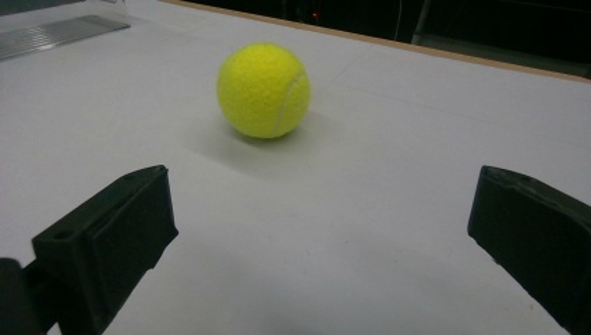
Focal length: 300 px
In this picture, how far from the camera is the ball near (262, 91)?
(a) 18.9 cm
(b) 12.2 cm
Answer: a
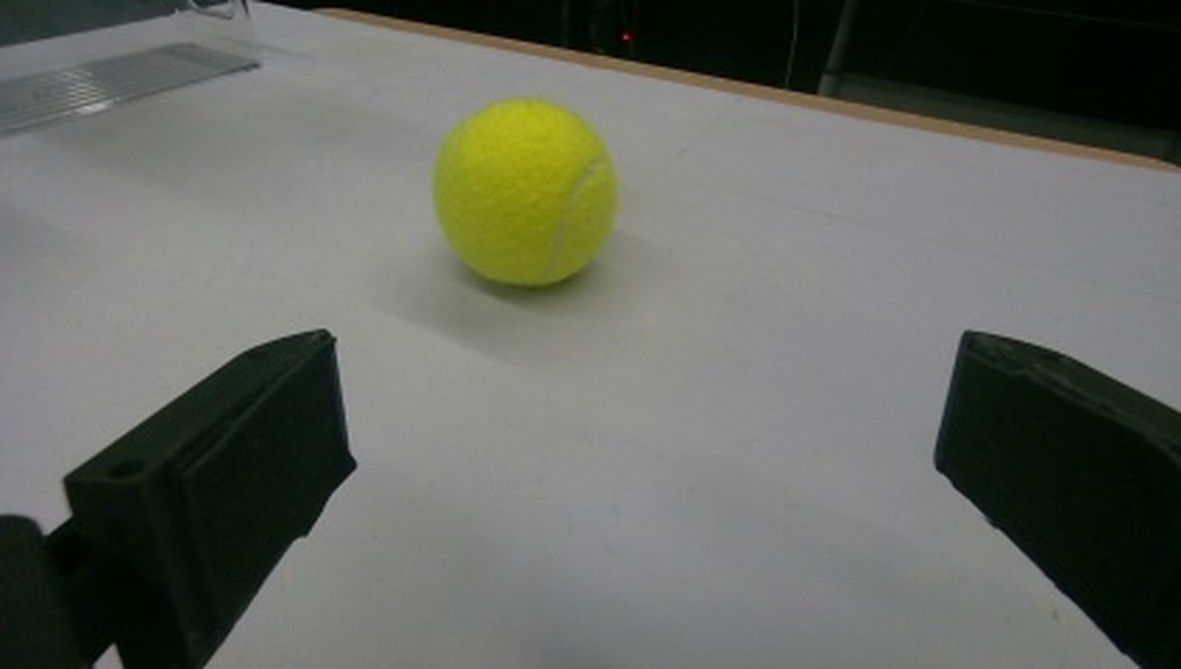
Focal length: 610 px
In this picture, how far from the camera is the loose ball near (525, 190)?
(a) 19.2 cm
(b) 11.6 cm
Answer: a
